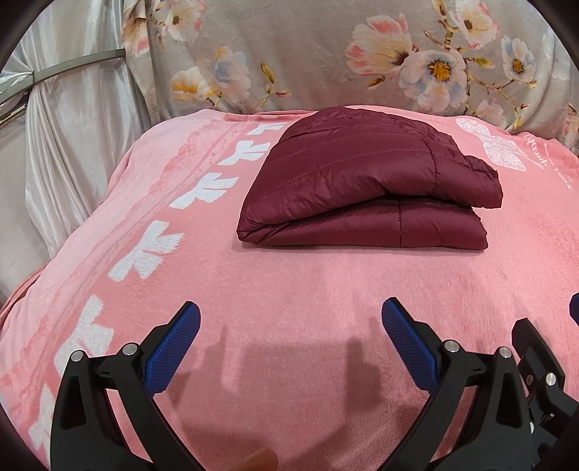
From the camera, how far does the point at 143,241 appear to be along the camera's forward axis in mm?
264

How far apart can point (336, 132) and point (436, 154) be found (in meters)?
0.121

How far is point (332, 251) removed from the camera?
0.196 m

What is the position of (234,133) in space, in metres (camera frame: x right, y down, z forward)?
(-0.143, -0.266, 0.530)

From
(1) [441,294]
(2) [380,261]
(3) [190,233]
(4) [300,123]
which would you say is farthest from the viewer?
(4) [300,123]

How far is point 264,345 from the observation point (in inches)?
5.46

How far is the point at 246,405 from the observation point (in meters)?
0.105

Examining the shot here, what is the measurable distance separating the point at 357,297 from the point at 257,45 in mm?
620

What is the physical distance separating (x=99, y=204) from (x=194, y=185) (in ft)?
1.200

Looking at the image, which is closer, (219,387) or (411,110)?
(219,387)

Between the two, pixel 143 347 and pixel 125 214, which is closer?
pixel 143 347

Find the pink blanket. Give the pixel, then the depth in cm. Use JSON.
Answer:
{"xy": [290, 290], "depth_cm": 17.2}

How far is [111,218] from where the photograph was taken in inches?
14.02

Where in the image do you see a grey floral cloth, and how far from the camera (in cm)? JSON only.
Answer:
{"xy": [326, 54], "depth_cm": 41.8}

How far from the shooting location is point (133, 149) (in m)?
0.514

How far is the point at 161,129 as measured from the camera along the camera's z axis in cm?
53.2

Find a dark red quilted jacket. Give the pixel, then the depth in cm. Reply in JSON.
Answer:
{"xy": [366, 188], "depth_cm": 16.6}

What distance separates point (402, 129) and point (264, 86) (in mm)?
465

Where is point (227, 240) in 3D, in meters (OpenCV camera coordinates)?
(-0.068, 0.006, 0.238)

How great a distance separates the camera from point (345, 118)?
0.296 meters
